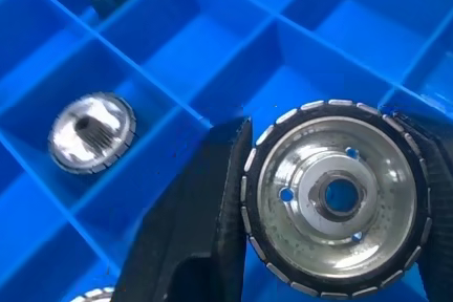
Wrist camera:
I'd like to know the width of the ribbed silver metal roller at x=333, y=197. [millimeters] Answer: around 37 millimeters
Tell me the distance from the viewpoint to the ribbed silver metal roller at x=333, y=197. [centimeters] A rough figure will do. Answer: around 8 centimeters
